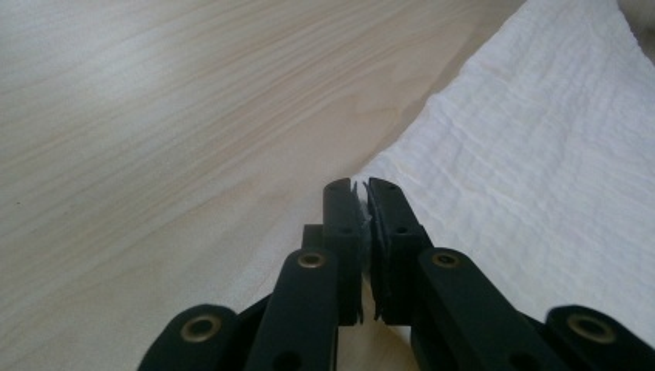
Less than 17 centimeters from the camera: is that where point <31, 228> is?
Yep.
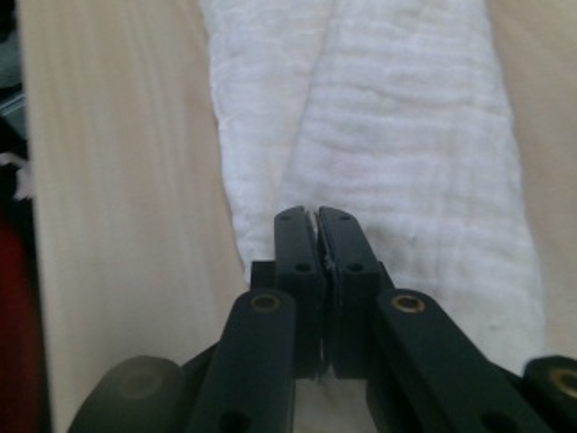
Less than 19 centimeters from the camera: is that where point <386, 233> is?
Yep.
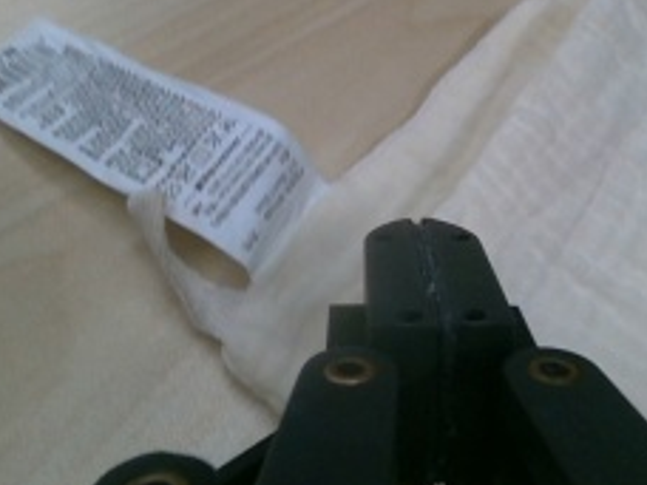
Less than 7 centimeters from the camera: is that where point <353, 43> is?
Nope.
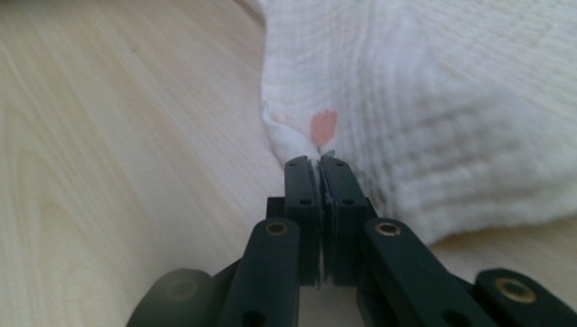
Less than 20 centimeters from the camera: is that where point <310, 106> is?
Yep.
